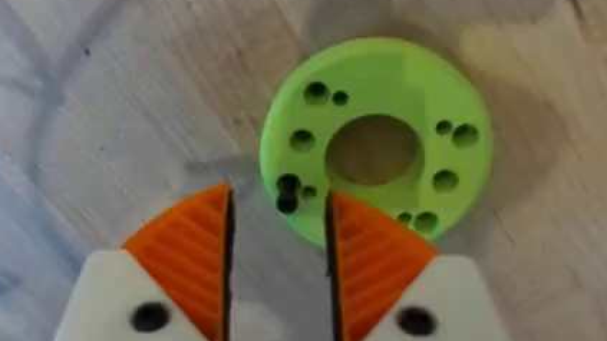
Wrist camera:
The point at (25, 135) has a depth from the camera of 0.22 m.
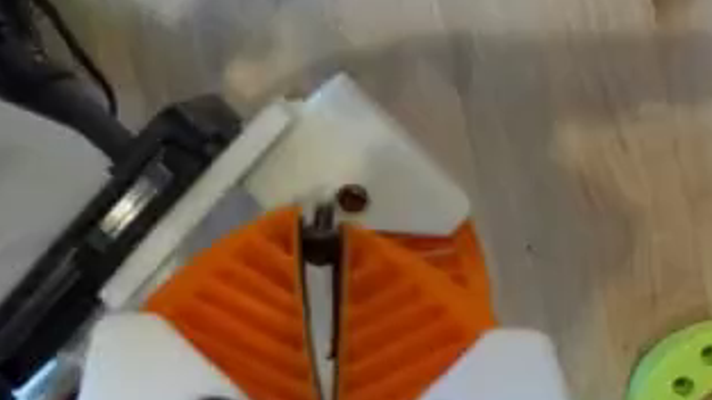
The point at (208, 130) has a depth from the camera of 0.22 m.
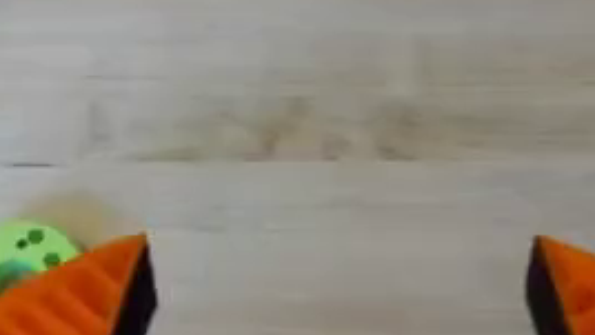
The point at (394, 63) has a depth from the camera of 0.51 m.
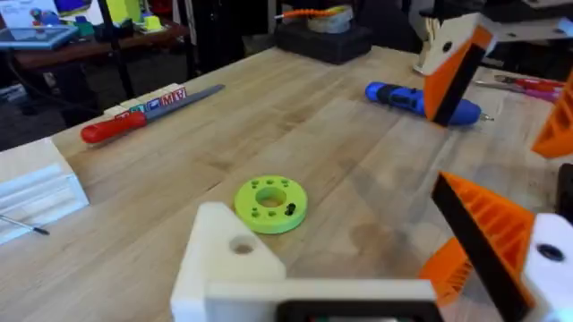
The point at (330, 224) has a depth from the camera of 0.39 m.
